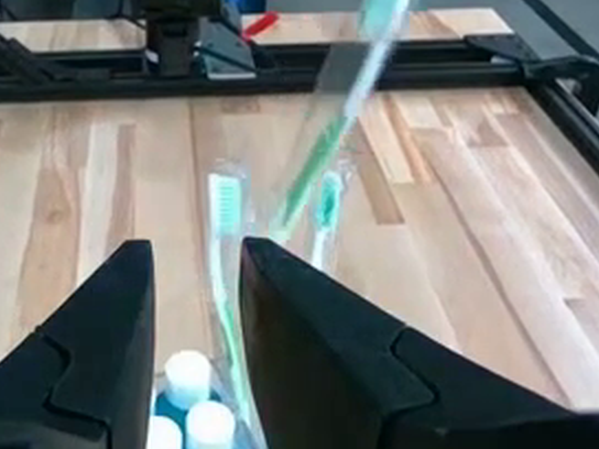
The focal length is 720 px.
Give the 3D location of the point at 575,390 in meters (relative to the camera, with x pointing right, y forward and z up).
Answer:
(0.168, 0.509, -0.102)

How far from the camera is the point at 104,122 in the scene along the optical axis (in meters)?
0.681

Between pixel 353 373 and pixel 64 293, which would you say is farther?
pixel 64 293

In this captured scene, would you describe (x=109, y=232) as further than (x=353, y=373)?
Yes

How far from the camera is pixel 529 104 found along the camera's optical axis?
770mm

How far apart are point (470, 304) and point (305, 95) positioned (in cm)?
29.2

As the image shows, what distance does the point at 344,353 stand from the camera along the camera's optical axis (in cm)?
7.4

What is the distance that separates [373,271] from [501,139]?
0.230m

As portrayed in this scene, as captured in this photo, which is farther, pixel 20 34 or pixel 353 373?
pixel 20 34

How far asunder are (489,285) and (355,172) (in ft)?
0.500

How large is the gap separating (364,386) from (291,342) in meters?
0.018

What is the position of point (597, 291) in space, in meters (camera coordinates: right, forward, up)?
(0.209, 0.580, -0.046)

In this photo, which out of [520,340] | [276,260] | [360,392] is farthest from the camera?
[520,340]

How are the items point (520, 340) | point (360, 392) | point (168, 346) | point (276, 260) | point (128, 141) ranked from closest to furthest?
point (360, 392), point (276, 260), point (168, 346), point (520, 340), point (128, 141)

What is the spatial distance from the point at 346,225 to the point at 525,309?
5.51 inches

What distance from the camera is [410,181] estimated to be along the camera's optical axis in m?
0.655

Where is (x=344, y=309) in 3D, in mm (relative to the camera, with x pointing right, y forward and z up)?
(4, 84, -9)

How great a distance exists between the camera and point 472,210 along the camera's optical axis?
2.082ft

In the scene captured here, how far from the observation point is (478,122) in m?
0.738

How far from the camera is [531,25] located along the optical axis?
9.307ft

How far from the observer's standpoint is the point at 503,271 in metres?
0.585

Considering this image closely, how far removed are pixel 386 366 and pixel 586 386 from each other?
0.481 m

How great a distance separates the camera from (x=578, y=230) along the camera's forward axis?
62.9 centimetres
